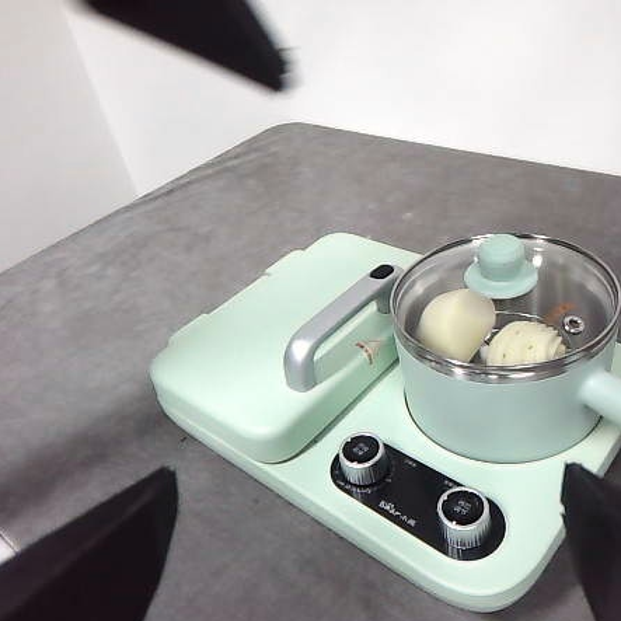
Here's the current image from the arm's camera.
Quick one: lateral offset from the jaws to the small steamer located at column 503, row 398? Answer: Right 3.4 inches.
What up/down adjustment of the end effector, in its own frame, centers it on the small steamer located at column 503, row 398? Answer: Down 4.4 inches.
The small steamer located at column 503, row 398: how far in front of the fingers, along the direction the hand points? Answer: 10.0 inches.
